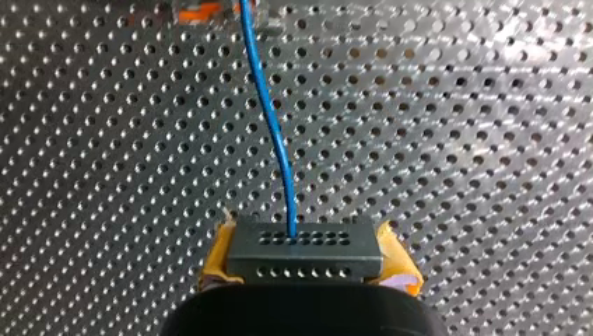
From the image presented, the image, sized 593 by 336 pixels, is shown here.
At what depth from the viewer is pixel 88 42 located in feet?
1.111

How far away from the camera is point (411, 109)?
32.6cm

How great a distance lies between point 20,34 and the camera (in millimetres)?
343

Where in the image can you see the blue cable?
(270, 111)

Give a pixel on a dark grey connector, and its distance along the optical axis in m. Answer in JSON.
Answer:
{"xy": [304, 248], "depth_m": 0.122}

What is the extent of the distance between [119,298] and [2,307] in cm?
13.5

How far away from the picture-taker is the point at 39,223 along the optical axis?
40.1 cm

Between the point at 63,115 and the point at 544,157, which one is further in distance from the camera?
the point at 63,115

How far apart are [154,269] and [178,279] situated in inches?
1.00

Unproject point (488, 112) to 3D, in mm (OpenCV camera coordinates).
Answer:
(145, -51, 321)

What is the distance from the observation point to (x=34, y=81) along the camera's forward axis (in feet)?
1.165

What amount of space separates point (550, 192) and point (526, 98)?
0.079 metres

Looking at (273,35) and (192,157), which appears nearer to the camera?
(273,35)

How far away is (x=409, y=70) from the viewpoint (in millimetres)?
317

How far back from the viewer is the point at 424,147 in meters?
0.334

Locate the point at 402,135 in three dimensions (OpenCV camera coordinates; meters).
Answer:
(0.083, -0.036, 0.336)

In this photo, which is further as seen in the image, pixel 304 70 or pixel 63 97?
pixel 63 97

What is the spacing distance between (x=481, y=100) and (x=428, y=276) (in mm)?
156

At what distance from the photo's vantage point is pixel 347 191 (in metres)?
0.354
